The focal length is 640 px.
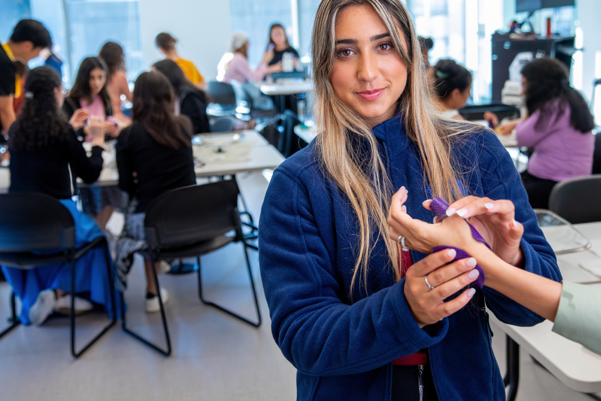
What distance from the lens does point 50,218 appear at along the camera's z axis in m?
2.97

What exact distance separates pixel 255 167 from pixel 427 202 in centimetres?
261

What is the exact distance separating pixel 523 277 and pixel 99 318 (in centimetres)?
294

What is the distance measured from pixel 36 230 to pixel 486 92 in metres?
7.87

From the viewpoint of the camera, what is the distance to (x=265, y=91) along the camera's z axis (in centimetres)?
649

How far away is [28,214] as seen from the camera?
9.70ft

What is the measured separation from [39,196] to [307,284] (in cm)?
220

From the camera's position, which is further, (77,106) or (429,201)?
(77,106)

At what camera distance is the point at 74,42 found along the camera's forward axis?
886 cm

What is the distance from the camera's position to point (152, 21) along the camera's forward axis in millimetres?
8597

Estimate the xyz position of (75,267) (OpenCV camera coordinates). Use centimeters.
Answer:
(-114, 34, 332)

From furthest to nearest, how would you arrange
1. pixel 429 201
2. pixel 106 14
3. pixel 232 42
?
pixel 106 14 > pixel 232 42 > pixel 429 201

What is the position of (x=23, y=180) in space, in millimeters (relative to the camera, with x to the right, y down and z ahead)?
(-1362, -103, 3204)

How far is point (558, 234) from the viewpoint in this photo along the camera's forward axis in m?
2.13

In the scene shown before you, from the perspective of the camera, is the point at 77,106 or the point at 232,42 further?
the point at 232,42

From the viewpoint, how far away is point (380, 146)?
3.79 feet

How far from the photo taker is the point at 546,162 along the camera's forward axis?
352cm

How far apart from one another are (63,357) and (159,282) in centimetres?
76

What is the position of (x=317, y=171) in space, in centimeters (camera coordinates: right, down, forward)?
(3, -5, 110)

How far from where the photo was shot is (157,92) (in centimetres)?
321

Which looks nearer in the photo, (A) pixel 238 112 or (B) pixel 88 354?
(B) pixel 88 354

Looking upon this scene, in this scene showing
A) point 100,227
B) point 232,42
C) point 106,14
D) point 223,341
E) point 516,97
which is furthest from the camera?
point 106,14

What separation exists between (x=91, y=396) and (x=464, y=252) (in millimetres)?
2291
